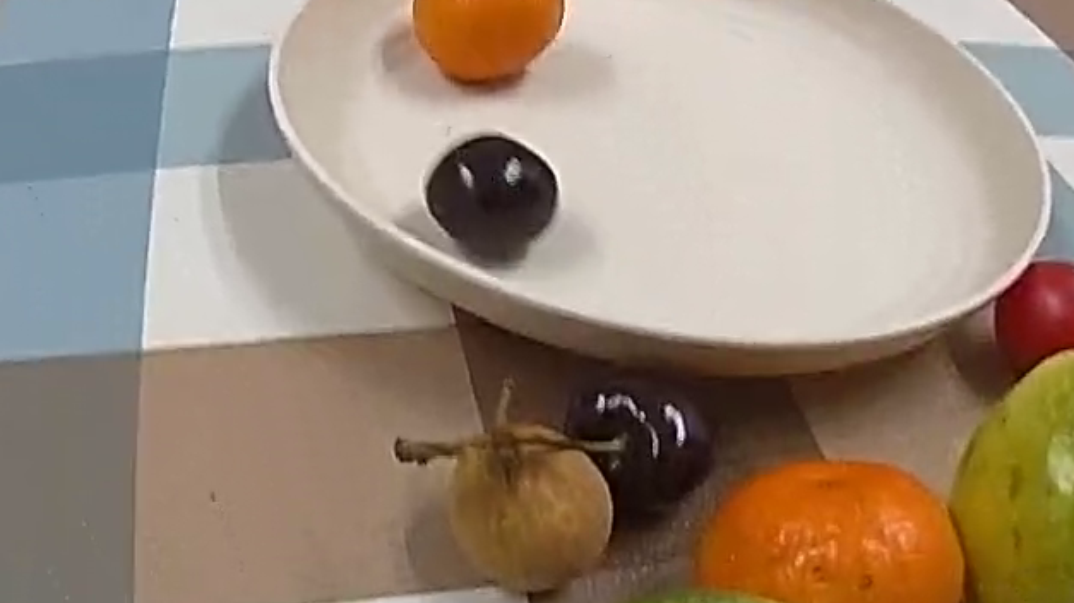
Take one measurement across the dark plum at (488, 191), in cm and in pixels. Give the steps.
True size ≈ 2.9 cm
Edges: (445, 153), (537, 235)
Size in the image = sqrt((537 - 445)^2 + (235 - 153)^2) = 123 px
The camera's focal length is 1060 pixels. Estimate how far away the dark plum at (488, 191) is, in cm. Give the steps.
Distance from the camera = focal length * true size / size in the image = 1060 * 2.9 / 123 = 25.0 cm
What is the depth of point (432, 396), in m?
0.236
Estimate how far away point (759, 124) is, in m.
0.324
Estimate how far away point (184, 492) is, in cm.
21.0
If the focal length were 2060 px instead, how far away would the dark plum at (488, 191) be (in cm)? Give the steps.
Distance from the camera = focal length * true size / size in the image = 2060 * 2.9 / 123 = 48.6 cm
